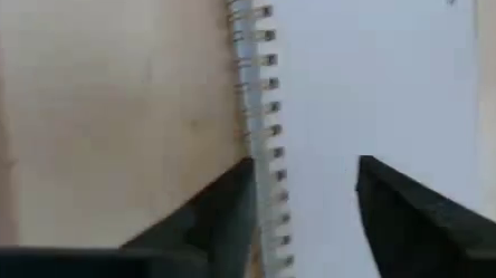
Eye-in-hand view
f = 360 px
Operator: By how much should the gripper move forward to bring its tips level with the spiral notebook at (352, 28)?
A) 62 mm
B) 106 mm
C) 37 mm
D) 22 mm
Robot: A) 62 mm
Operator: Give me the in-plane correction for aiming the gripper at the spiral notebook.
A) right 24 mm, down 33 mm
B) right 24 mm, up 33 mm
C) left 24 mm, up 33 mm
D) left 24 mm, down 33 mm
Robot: B) right 24 mm, up 33 mm
